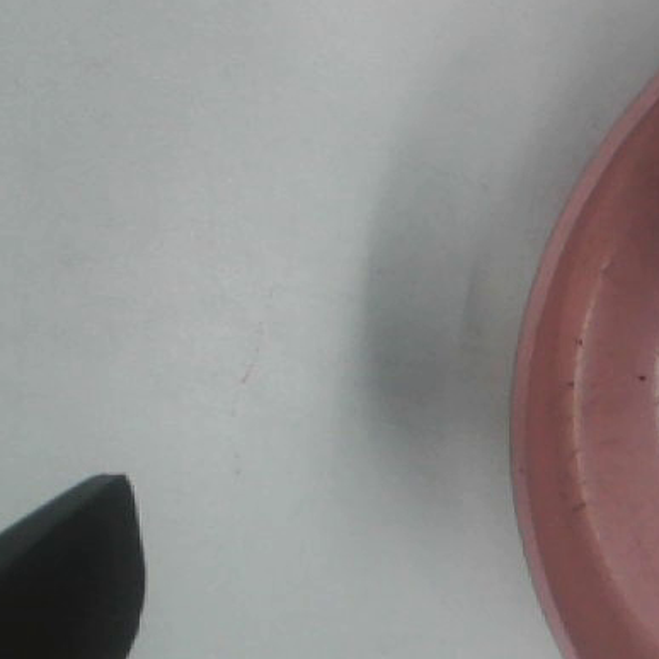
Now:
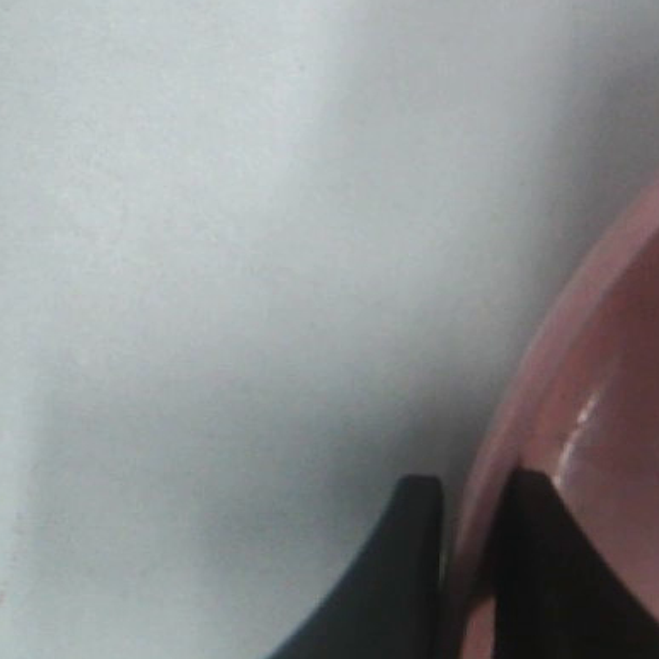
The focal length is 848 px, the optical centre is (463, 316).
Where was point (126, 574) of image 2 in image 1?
[322, 362]
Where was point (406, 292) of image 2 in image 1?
[495, 179]
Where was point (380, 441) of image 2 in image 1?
[480, 277]
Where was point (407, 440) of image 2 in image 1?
[497, 276]
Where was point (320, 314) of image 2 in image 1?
[442, 193]
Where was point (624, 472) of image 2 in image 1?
[636, 285]
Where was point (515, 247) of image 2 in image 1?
[564, 149]
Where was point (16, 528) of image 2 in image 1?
[257, 330]
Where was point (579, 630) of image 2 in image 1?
on the gripper
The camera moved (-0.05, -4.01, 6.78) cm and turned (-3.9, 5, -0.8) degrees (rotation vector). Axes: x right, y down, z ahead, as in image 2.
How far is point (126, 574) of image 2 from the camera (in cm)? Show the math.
Match in image 1: (322, 362)
Lens distortion: small
Without the rotation = (322, 362) rotated by (3.9, -5, 0.8) degrees = (245, 302)
Parallax in y = 302 - 574 = -272 px
Pixels from centre = 302 - 316 = -14 px
Depth = (focal length · move down - pixels from centre · move ahead) / parallax = (848 · (-4.01) - (-14) · 6.78) / (-272) = (-3400.48 - (-94.92)) / (-272) = -3305.56 / (-272) = 12.2 cm
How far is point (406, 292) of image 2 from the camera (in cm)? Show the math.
Match in image 1: (495, 179)
Lens distortion: small
Without the rotation = (495, 179) rotated by (3.9, -5, 0.8) degrees = (423, 119)
Parallax in y = 119 - 292 = -173 px
Pixels from centre = 119 - 316 = -197 px
Depth = (focal length · move down - pixels from centre · move ahead) / parallax = (848 · (-4.01) - (-197) · 6.78) / (-173) = (-3400.48 - (-1335.66)) / (-173) = -2064.82 / (-173) = 11.9 cm
